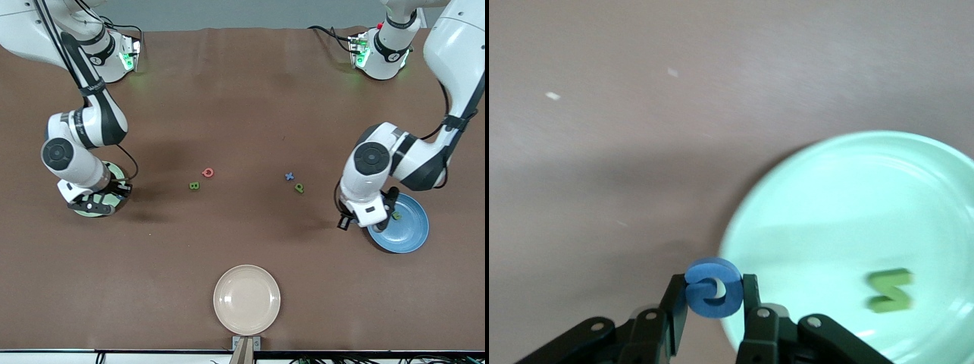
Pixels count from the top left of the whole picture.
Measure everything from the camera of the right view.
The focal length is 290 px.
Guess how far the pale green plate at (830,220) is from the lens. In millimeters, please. Estimated at 207 millimeters.
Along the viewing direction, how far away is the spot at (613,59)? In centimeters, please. Its depth is about 18.9 centimeters.
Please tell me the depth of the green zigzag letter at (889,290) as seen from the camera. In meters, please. Around 0.211 meters.
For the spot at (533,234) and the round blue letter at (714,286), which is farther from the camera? It's the spot at (533,234).
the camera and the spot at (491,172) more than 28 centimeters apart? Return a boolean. false
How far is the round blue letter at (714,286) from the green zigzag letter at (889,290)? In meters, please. Approximately 0.142 meters.
